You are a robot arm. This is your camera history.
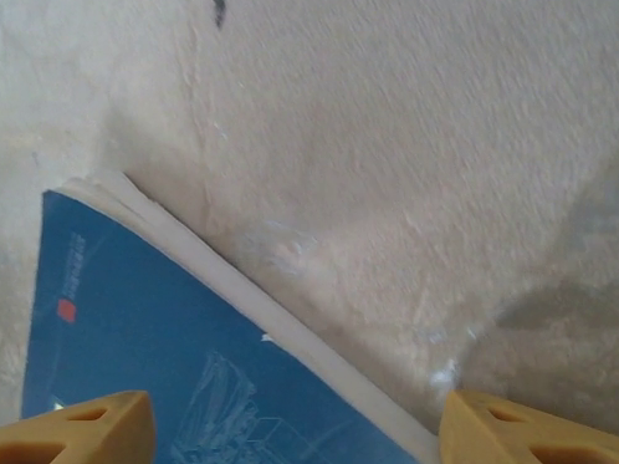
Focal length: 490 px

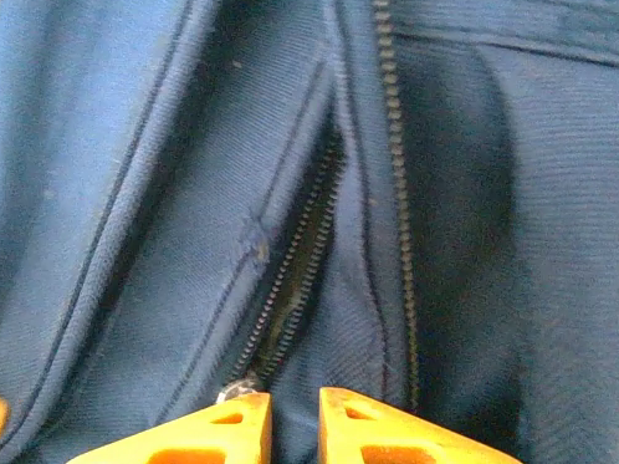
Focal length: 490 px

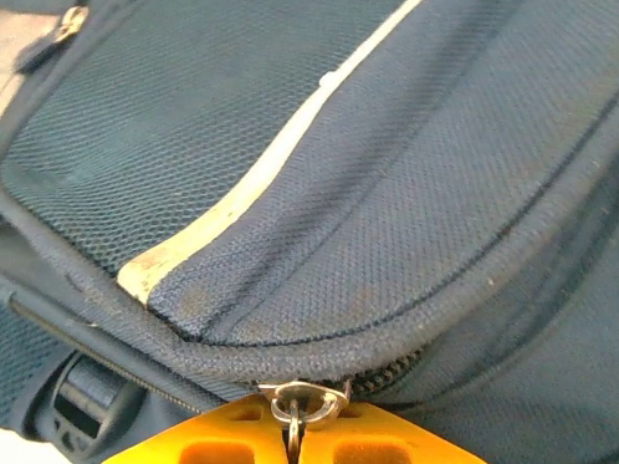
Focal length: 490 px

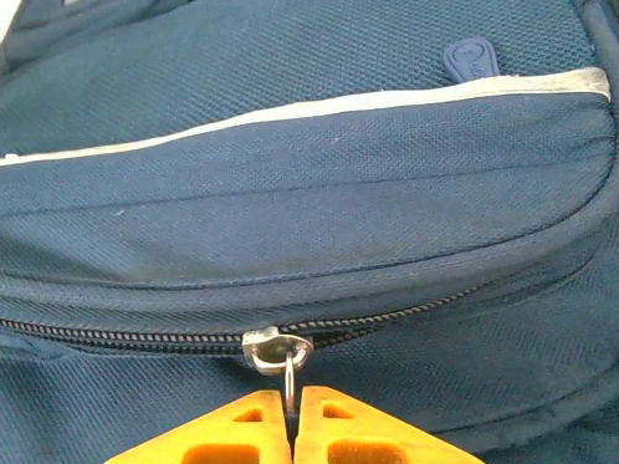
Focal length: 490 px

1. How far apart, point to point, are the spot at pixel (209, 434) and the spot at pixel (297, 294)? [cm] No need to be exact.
4
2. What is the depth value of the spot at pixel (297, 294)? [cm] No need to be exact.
10
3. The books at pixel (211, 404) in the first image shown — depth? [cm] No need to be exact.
13
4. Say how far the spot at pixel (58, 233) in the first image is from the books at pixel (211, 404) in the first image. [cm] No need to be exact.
8
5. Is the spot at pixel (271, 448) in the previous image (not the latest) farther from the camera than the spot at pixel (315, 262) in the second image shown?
No
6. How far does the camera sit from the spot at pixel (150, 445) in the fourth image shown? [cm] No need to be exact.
7
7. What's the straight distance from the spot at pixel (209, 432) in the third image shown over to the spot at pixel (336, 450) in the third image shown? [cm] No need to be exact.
2
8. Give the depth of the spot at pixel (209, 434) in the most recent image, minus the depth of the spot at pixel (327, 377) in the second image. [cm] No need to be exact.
-2
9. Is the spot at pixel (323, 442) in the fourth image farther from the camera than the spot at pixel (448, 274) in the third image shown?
No
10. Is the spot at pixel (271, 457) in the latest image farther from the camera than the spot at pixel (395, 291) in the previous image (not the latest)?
No
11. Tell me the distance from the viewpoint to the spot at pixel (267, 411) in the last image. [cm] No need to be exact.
8
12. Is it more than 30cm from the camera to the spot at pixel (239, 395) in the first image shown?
No
